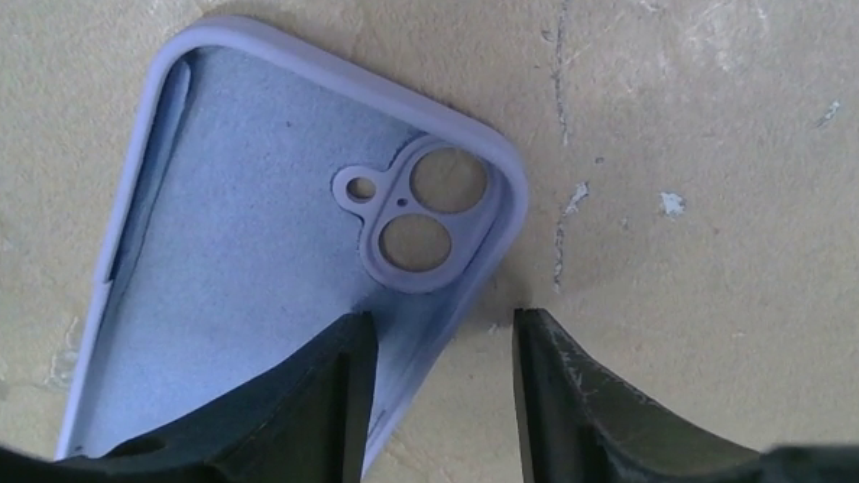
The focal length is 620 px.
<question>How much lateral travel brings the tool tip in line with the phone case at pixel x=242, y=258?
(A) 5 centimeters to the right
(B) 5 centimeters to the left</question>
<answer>B</answer>
